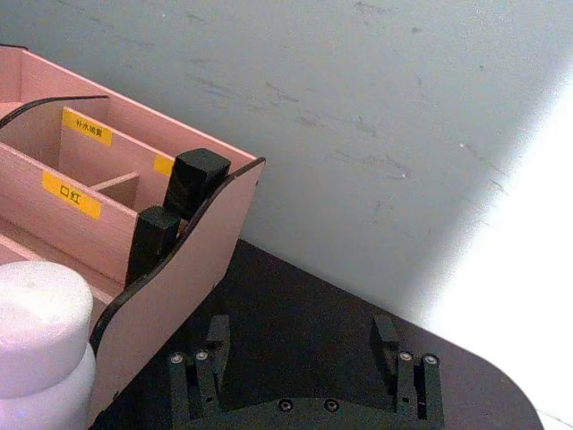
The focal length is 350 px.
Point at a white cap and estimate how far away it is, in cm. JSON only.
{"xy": [47, 300], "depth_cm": 10.6}
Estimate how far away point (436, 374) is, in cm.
12.7
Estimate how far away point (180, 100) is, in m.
0.42
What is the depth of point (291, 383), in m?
0.29
